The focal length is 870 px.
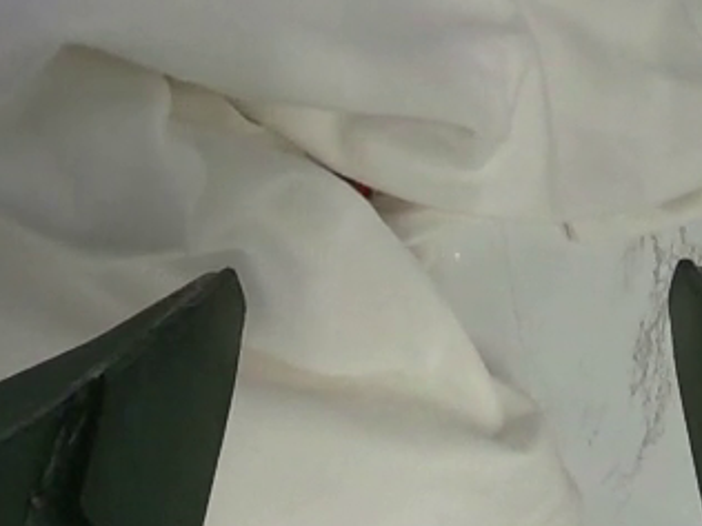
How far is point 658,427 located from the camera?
1.142 ft

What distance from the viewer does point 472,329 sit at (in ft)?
0.990

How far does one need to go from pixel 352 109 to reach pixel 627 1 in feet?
0.411

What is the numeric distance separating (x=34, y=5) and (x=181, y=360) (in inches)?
3.00

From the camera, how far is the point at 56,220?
16.6 centimetres

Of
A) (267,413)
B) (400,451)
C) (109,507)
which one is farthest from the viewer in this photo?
(400,451)

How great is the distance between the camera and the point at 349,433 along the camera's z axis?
0.755ft

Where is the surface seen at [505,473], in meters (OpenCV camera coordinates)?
(0.047, 0.063, 0.265)

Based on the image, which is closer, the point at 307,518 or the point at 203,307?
the point at 203,307

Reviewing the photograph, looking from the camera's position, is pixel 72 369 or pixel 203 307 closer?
pixel 72 369

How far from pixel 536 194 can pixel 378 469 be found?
0.094 meters

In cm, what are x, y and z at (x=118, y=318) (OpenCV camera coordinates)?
(-5.2, 1.2, 20.6)

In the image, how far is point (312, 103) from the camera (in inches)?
8.01

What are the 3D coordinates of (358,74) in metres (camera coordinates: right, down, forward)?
(0.002, -0.045, 0.205)

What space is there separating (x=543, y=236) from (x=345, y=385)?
114 millimetres

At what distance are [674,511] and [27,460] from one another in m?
0.331

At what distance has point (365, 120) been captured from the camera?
0.217m

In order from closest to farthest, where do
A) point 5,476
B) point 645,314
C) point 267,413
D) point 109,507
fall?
point 5,476, point 109,507, point 267,413, point 645,314

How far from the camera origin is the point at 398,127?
0.221 metres

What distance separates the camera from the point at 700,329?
0.124 meters

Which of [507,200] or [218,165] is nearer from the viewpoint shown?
[218,165]

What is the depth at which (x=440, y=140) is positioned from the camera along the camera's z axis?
0.745 ft

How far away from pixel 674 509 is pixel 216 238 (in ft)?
0.819
